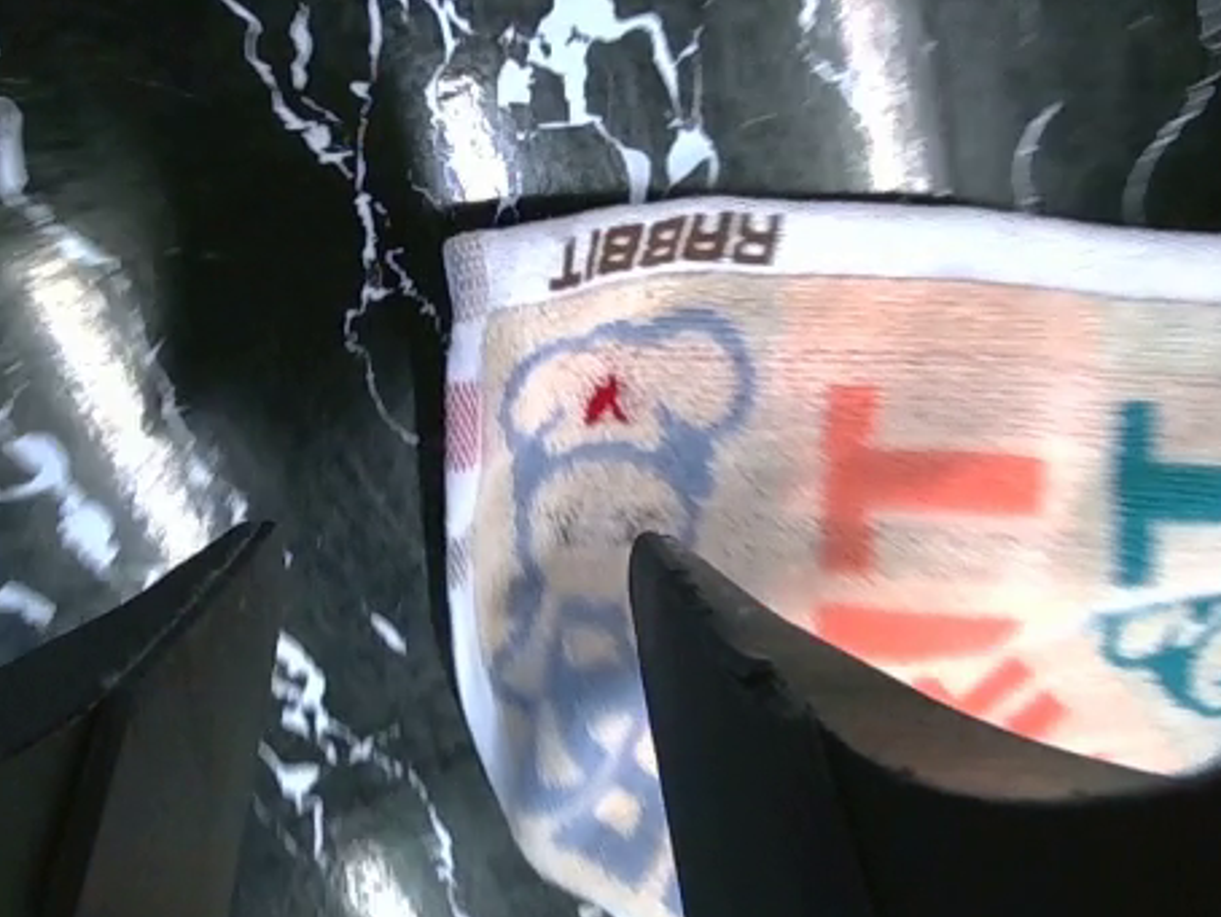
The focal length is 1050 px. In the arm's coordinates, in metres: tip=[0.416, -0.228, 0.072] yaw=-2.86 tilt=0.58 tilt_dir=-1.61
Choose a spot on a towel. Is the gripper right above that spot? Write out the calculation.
Towel: pixel (1007, 450)
Going straight down, the gripper lands at: (404, 438)
Offset right in the image ≈ 0.107 m
Offset up in the image ≈ 0.001 m
Image right, in the arm's axes = (cos(yaw), sin(yaw)) = (cos(-2.86), sin(-2.86)) = (-0.961, -0.278)
Image up, in the arm's axes = (-sin(yaw), cos(yaw)) = (0.278, -0.961)
Move = offset right × image right + offset up × image up = 0.107 × (-0.961, -0.278) + 0.001 × (0.278, -0.961) = (-0.103, -0.031) m
Target = tip + move = (0.416, -0.228) + (-0.103, -0.031) = (0.313, -0.259) m
Distance to move = √((-0.103)² + (-0.031)²) = 0.108 m
Lined up (within 0.02 m)? 0.108 ≥ 0.02, so no
